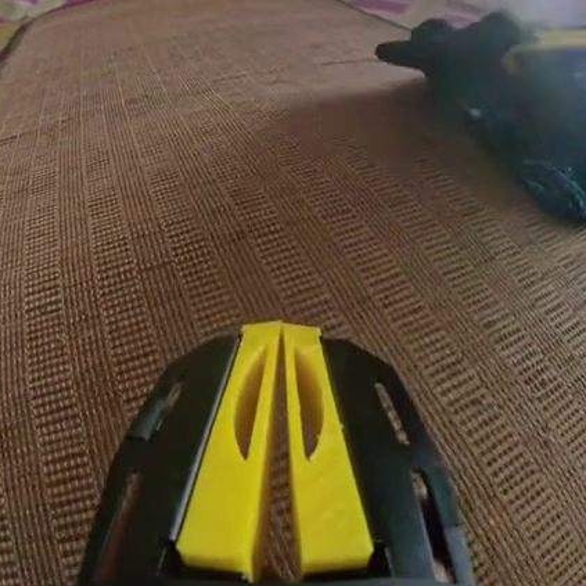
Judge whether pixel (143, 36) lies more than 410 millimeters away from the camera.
yes
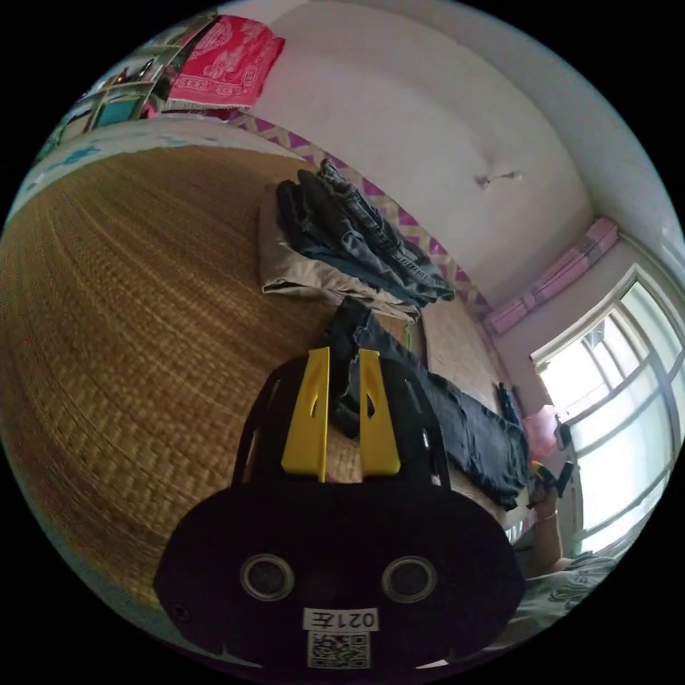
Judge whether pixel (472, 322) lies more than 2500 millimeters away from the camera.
no
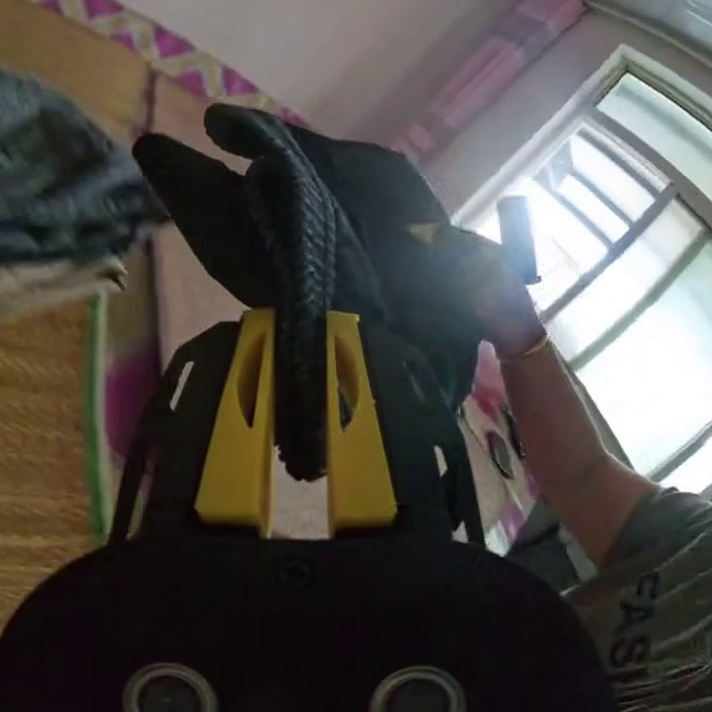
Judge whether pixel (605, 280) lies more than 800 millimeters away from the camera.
yes
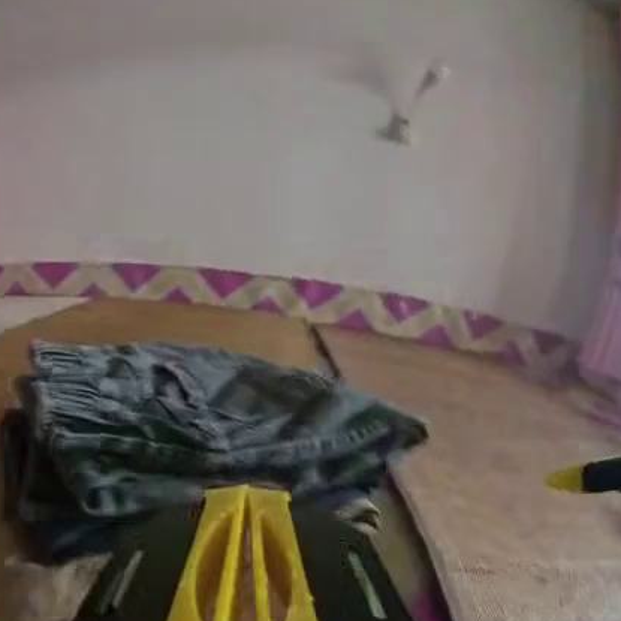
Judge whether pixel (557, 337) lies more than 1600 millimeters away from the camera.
yes
